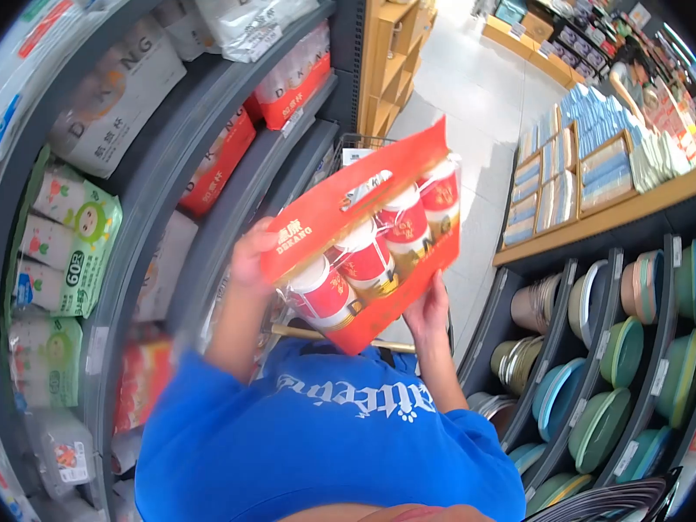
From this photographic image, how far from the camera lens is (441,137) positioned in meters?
0.30

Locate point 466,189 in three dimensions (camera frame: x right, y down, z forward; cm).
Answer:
(88.4, -53.7, 181.7)

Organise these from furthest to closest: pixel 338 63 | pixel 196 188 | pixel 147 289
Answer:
pixel 338 63 → pixel 196 188 → pixel 147 289

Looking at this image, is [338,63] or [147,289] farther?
[338,63]

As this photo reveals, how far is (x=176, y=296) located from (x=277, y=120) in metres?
0.56

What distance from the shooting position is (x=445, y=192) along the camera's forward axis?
329 mm

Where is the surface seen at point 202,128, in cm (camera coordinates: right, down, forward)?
(-24.8, -23.1, 36.9)

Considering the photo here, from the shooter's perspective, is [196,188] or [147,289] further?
[196,188]

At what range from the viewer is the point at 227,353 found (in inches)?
14.22

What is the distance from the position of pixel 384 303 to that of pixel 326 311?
101 mm

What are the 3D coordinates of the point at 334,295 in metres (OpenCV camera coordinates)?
(-0.016, 0.041, 0.322)

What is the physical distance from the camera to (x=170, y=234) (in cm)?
55.5

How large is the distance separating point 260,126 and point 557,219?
1406 millimetres

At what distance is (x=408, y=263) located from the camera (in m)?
0.37

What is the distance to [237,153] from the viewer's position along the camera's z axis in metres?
0.65

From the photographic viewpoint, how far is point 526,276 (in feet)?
4.69

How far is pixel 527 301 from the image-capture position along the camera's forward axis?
4.394ft

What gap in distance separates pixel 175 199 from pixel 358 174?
31.4 cm

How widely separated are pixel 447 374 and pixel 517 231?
1508mm

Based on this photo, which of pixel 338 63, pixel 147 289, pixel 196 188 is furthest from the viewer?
pixel 338 63

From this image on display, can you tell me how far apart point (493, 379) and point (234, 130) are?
6.176ft

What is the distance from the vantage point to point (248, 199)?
0.66m
